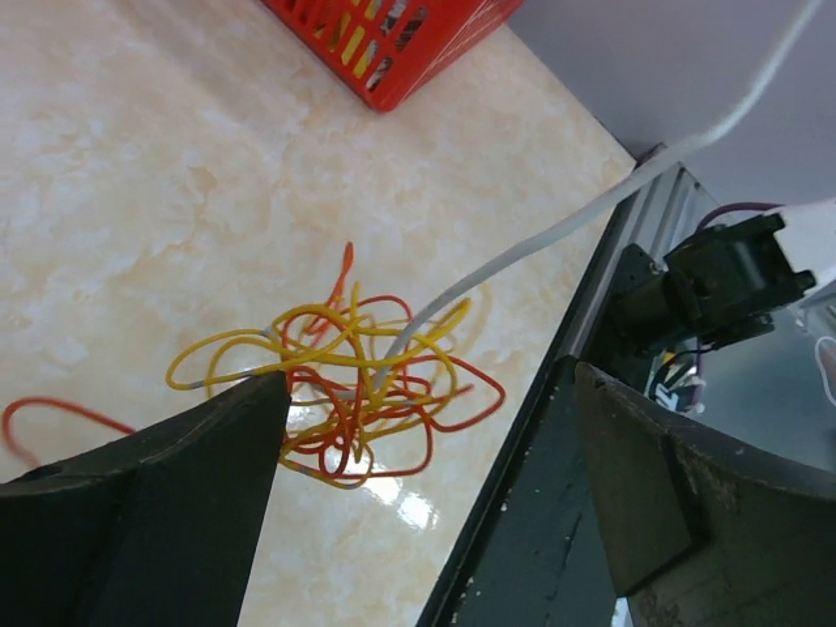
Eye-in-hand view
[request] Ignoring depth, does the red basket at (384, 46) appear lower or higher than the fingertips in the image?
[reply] The red basket at (384, 46) is higher in the image.
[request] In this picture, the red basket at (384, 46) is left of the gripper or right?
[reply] Relative to the gripper, the red basket is on the left.
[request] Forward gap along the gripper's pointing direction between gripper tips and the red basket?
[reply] The forward offset of the red basket from the gripper's fingertips along the tool axis is 308 mm.
